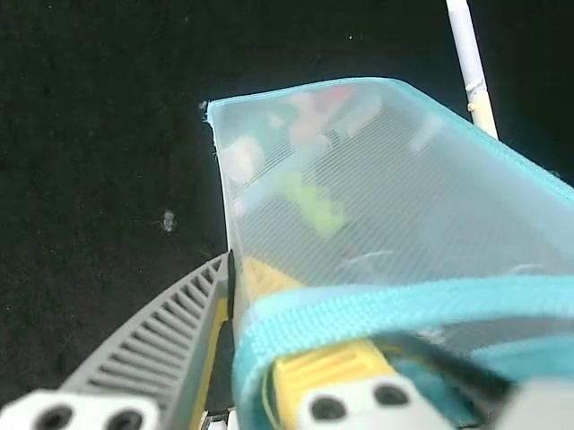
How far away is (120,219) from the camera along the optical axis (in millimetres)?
286

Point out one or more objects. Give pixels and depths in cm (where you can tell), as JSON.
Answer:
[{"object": "white pen", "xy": [466, 53], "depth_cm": 28.1}, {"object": "translucent teal pouch", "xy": [377, 207]}, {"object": "teal zip band", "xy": [377, 309]}]

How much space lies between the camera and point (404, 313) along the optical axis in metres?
0.09

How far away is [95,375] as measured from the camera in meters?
0.08

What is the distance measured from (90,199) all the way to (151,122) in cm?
6.8

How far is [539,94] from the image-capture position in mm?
282

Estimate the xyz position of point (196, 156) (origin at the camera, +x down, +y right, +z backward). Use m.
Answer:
(-0.037, -0.056, -0.283)

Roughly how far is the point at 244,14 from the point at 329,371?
26.1 centimetres

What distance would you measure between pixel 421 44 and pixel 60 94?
0.25 meters

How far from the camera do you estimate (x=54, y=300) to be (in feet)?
0.95

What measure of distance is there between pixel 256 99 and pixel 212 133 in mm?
38

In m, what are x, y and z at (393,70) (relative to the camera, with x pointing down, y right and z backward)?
(-0.096, 0.080, -0.281)

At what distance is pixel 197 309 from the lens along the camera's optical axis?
0.335 ft

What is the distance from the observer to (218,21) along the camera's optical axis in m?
0.28

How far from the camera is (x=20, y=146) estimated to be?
28.2 cm
